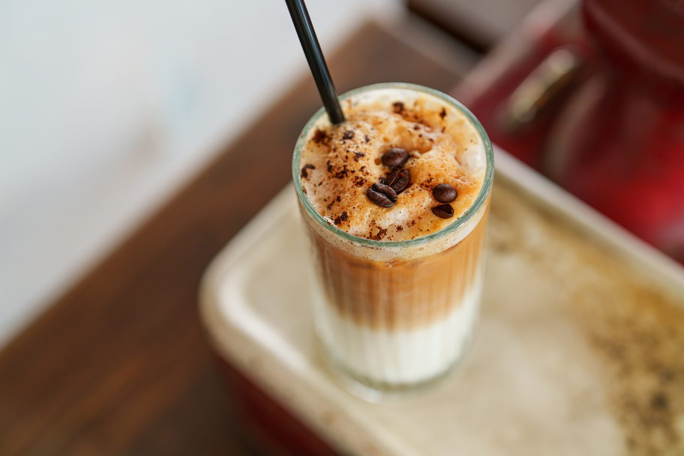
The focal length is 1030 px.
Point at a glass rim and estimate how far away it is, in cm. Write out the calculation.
Pixel: (418, 239)
Endpoints: (292, 179), (493, 162)
Size in the image = sqrt((493 - 292)^2 + (179 - 162)^2) = 202 px
Actual size: about 7.5 cm
Distance from the camera = focal length * actual size / size in the image = 1030 * 7.5 / 202 = 38.2 cm
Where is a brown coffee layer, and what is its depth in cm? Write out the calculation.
Pixel: (399, 283)
Endpoints: (322, 287), (479, 272)
Size in the image = sqrt((479 - 322)^2 + (287 - 272)^2) = 158 px
Actual size: about 6.2 cm
Distance from the camera = focal length * actual size / size in the image = 1030 * 6.2 / 158 = 40.4 cm
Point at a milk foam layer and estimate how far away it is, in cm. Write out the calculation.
Pixel: (363, 166)
Endpoints: (301, 180), (483, 145)
Size in the image = sqrt((483 - 301)^2 + (180 - 145)^2) = 185 px
Actual size: about 7.1 cm
Distance from the camera = focal length * actual size / size in the image = 1030 * 7.1 / 185 = 39.5 cm
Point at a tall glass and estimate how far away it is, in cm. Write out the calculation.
Pixel: (396, 288)
Endpoints: (385, 391), (415, 85)
Size in the image = sqrt((415 - 385)^2 + (391 - 85)^2) = 307 px
Actual size: about 12.5 cm
Distance from the camera = focal length * actual size / size in the image = 1030 * 12.5 / 307 = 41.9 cm
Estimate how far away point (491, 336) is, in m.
0.496
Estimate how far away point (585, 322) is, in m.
0.499
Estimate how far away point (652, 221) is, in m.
0.538
